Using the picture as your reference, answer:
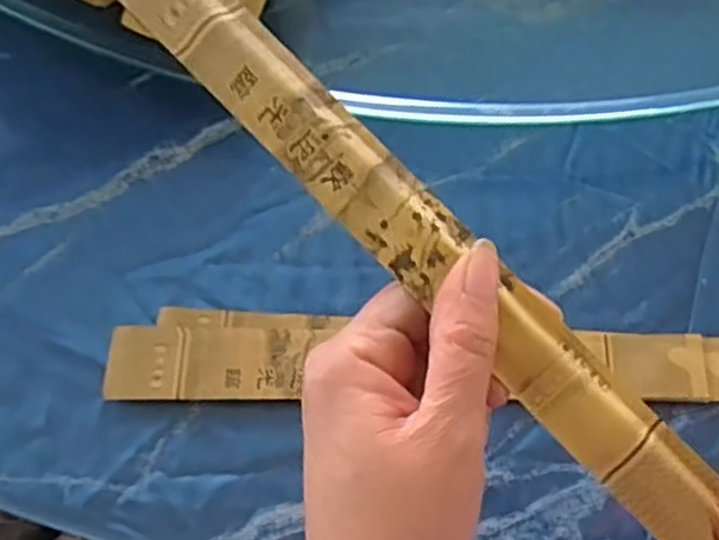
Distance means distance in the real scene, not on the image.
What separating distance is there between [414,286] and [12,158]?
26.8 centimetres

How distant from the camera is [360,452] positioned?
0.207 meters

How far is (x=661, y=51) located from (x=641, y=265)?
12.6cm

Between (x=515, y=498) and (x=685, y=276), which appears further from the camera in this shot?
(x=685, y=276)

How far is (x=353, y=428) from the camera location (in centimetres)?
21.0

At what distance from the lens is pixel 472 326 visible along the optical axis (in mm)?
216

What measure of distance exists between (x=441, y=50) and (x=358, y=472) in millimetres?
255

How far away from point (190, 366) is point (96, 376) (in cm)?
4.4

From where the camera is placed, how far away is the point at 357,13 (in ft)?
1.350

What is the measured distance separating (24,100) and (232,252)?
15.0cm

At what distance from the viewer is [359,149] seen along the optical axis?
244mm

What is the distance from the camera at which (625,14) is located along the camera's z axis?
0.409m

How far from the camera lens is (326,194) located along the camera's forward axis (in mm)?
244

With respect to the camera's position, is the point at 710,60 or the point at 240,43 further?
the point at 710,60

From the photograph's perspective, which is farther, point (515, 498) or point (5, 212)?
point (5, 212)

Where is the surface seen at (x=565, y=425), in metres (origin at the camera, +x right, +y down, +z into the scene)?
(0.062, 0.047, 0.221)

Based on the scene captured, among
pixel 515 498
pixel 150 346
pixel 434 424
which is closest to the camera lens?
pixel 434 424

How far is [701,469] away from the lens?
0.217m

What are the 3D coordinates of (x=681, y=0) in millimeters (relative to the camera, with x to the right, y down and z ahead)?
(182, -152, 417)

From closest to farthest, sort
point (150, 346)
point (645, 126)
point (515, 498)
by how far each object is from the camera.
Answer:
point (515, 498) → point (150, 346) → point (645, 126)

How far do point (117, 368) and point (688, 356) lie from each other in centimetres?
25.5

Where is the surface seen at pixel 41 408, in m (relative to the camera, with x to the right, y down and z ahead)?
(-0.139, 0.062, 0.350)

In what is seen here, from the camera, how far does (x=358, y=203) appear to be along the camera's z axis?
24.1 centimetres
